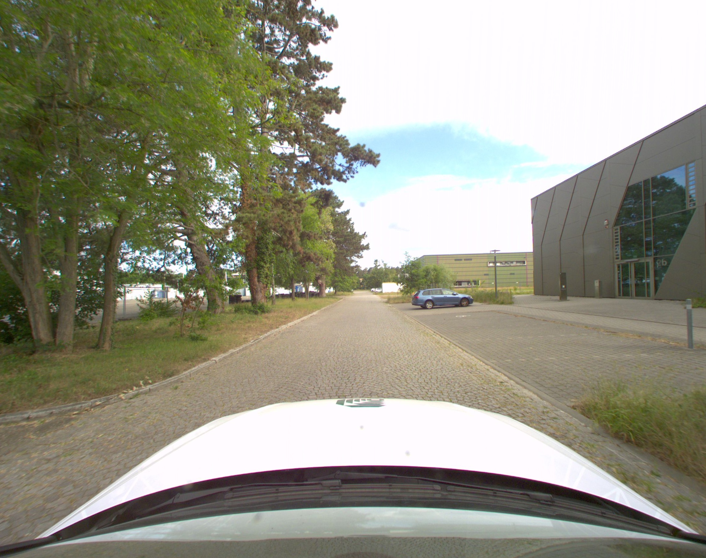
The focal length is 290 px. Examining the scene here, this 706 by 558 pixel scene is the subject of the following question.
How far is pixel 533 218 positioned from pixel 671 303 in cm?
1712

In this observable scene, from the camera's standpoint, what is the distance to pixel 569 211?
24905 millimetres

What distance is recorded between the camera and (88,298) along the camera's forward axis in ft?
26.6

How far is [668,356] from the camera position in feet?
19.7

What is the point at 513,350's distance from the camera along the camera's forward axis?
23.7 ft

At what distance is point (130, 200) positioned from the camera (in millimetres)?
3972

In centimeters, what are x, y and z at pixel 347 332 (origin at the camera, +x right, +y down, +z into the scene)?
(-20, 190, 1045)

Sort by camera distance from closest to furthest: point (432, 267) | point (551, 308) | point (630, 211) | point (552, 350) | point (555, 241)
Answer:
point (552, 350)
point (551, 308)
point (555, 241)
point (630, 211)
point (432, 267)

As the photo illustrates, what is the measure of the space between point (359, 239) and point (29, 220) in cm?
3332

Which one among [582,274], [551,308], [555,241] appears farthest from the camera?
[555,241]

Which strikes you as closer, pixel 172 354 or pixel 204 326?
pixel 172 354

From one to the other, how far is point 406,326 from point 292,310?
9882 millimetres

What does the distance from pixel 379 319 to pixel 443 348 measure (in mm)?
7223

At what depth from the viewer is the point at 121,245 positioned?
7781 millimetres

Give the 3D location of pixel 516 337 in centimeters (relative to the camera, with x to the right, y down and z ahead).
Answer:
(498, 176, 883)

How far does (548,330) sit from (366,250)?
3608 centimetres

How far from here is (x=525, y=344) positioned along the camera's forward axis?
25.8ft

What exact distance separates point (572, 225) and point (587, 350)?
22.7 meters

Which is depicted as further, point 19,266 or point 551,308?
point 551,308

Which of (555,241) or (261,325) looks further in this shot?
(555,241)

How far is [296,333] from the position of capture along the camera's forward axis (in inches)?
425

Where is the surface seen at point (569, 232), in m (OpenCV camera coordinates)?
(18.43, -3.90, 24.90)

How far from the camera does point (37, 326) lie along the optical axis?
21.3 ft
